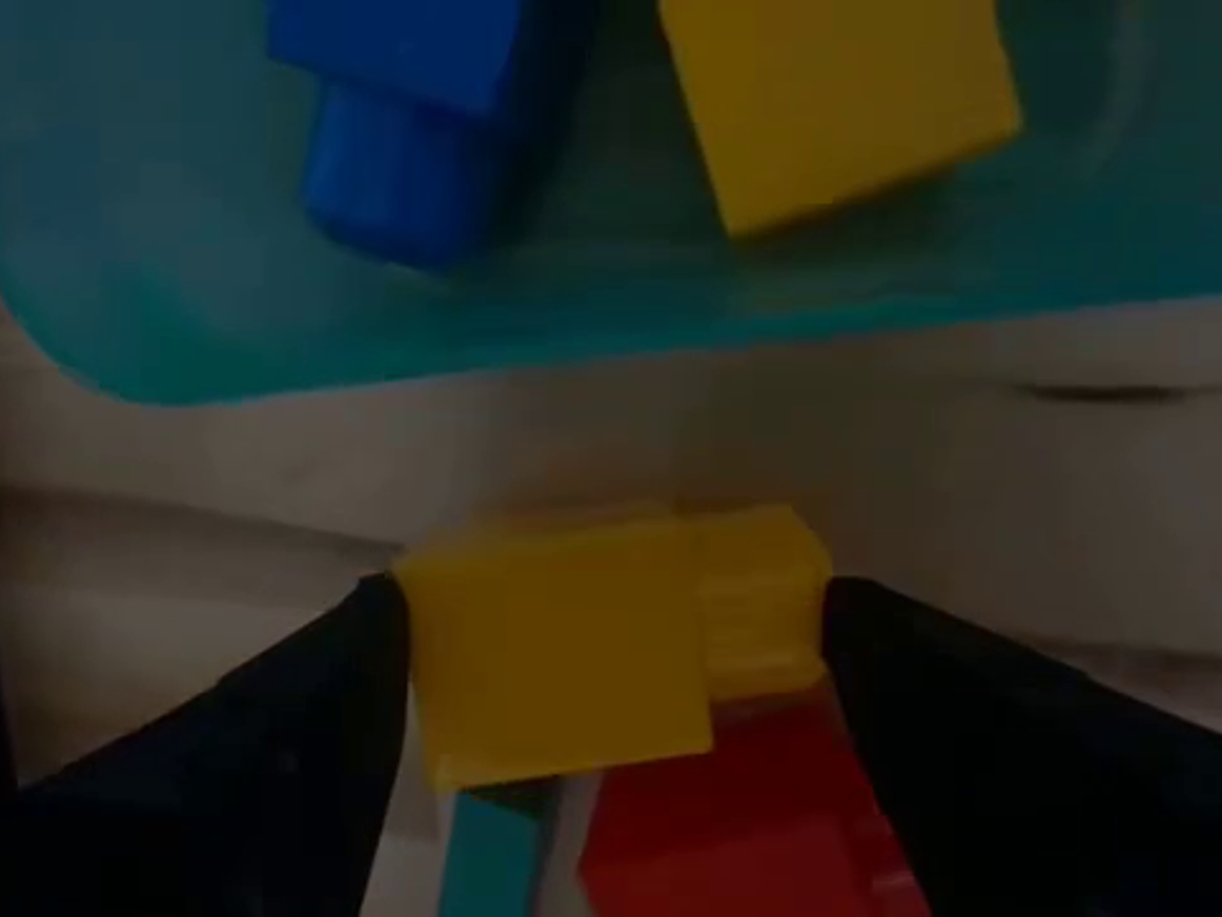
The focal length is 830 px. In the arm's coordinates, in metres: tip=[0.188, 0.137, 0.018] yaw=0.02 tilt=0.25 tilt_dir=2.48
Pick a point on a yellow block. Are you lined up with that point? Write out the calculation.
Yellow block: at (828, 92)
Going straight down, the gripper lands at: (629, 609)
Gap right in the picture ~ 0.020 m
Gap up in the picture ~ 0.061 m
Picture right, in the arm's axes = (cos(yaw), sin(yaw)) = (cos(0.02), sin(0.02)) = (1.000, 0.020)
Picture up, in the arm's axes = (-sin(yaw), cos(yaw)) = (-0.020, 1.000)
Move = gap right * picture right + gap up * picture up = 0.020 * (1.000, 0.020) + 0.061 * (-0.020, 1.000) = (0.019, 0.061) m
New position = tip + move = (0.188, 0.137) + (0.019, 0.061) = (0.207, 0.198) m
Distance to move = sqrt(0.019**2 + 0.061**2) = 0.064 m
Lined up (within 0.02 m)? 0.064 >= 0.02, so no
